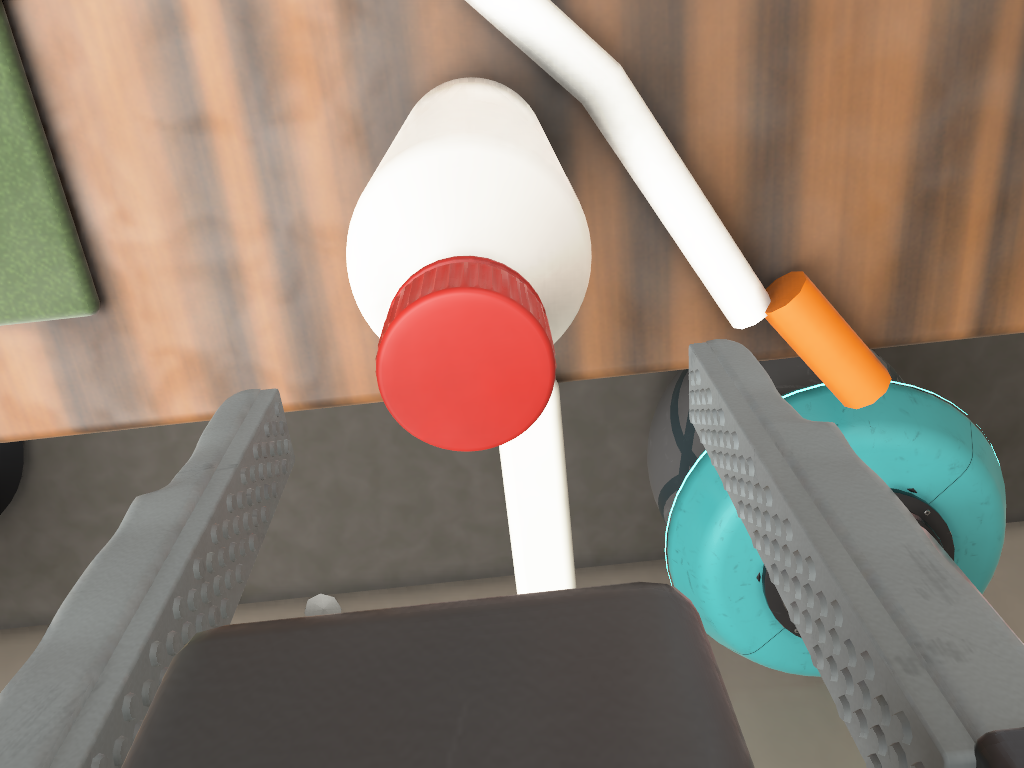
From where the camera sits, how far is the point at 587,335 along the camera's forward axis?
37.2cm

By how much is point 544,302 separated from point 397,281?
0.098ft

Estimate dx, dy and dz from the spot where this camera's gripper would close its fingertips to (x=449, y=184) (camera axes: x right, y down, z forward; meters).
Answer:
(-0.008, -0.045, 0.004)

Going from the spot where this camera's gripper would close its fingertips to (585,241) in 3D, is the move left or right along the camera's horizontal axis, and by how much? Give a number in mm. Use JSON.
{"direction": "right", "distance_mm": 22}

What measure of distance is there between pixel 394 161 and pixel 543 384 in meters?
0.07

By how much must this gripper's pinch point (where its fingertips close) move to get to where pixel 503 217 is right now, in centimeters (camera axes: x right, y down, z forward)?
(0.3, -3.7, -0.1)

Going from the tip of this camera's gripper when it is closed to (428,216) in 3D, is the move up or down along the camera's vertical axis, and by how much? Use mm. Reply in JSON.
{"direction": "up", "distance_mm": 37}

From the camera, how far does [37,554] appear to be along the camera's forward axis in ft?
4.22

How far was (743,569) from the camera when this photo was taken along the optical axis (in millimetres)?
855

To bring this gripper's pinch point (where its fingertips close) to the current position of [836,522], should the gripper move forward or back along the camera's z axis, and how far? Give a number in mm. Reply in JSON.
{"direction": "back", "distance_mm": 63}

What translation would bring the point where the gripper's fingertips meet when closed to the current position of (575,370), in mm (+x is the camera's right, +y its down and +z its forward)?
(34, -10, 211)

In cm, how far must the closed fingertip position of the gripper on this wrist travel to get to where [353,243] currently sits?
5.0

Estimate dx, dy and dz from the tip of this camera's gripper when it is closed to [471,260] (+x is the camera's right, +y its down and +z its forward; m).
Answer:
(-0.002, -0.025, -0.021)

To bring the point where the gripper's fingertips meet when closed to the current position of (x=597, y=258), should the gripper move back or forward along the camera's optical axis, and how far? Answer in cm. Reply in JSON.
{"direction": "forward", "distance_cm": 18.9}

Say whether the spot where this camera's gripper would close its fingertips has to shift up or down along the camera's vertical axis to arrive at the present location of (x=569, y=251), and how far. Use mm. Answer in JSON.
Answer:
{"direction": "up", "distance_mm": 32}

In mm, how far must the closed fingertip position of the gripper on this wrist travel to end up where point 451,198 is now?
42

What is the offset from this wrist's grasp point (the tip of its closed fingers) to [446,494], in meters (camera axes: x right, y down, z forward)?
(-0.094, 0.164, 1.100)

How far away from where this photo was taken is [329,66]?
322mm

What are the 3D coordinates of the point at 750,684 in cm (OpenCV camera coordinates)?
(30.8, 38.8, 108.2)

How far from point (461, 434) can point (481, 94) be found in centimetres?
15.9
